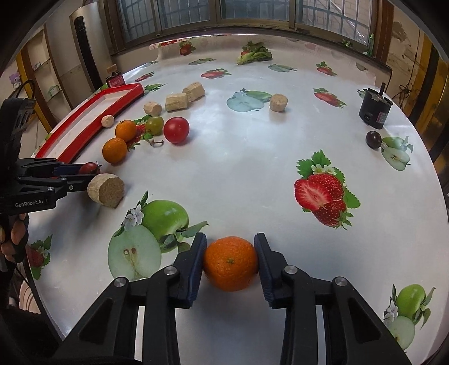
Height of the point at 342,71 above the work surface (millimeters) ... 20
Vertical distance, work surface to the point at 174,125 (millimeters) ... 24
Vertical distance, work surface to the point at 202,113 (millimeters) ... 0
